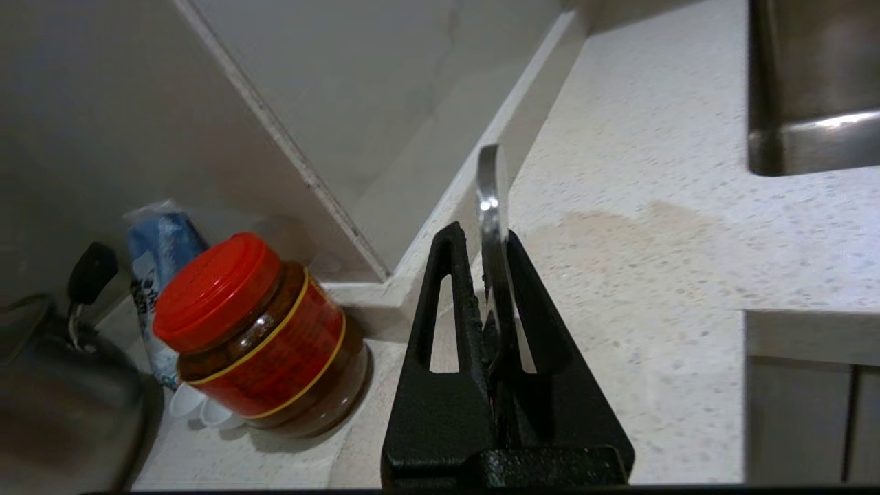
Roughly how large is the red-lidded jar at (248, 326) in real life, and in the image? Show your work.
Physical span ≈ 12.6 cm
Endpoints: (174, 278), (357, 398)
Apparent span = √((357 − 174)² + (398 − 278)²) = 219 px
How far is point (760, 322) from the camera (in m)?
0.219
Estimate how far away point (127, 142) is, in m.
0.292
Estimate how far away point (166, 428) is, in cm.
37.3
